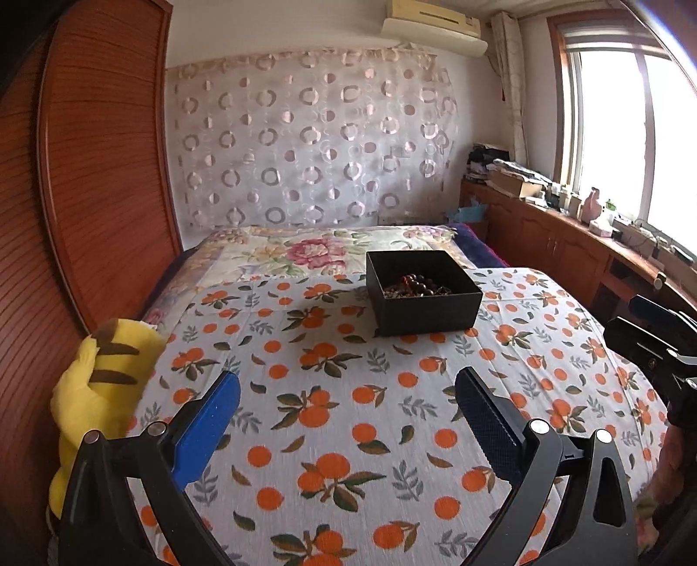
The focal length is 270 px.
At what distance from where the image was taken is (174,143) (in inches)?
60.32

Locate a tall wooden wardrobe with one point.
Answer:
(87, 174)

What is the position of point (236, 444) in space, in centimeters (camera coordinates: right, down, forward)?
(-9.7, 12.9, 19.4)

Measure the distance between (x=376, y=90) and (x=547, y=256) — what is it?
1665mm

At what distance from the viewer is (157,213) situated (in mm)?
911

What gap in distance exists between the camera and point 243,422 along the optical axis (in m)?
0.214

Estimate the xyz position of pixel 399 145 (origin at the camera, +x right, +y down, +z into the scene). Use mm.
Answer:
(400, -1181, 1838)

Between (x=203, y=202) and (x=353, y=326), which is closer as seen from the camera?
(x=353, y=326)

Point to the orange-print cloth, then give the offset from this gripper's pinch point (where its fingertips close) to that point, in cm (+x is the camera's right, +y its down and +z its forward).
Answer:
[349,440], offset (0.1, 8.8, 7.4)

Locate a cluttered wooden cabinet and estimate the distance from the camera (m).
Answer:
(545,235), 1.240 m

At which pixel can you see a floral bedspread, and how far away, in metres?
(305, 253), 1.174 metres

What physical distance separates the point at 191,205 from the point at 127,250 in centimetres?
135.7

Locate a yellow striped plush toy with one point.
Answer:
(100,383)

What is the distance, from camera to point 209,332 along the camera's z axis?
320mm

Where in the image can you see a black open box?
(427,314)

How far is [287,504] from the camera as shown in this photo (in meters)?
0.153

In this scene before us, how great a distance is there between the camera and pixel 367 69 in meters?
1.475

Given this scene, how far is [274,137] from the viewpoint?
169.4 centimetres

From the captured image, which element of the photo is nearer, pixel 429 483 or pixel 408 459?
pixel 429 483

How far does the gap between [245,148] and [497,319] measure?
203.3 centimetres

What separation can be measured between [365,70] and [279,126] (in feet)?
2.597

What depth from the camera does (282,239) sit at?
4.283 ft

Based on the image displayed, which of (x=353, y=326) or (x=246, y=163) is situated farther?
(x=246, y=163)
